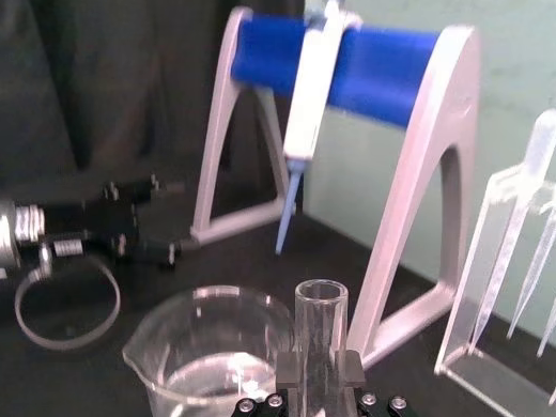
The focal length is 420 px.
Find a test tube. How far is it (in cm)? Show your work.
Pixel: (315, 351)
Edge pixels: (298, 365), (343, 365)
Span in pixels = 343 - 298 = 45 px
True span: about 1.5 cm
Distance = focal length * true span / span in pixels = 420 * 1.5 / 45 = 14.0 cm
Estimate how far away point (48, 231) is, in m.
0.351
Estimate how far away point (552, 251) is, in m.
0.664
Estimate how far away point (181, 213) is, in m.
0.635
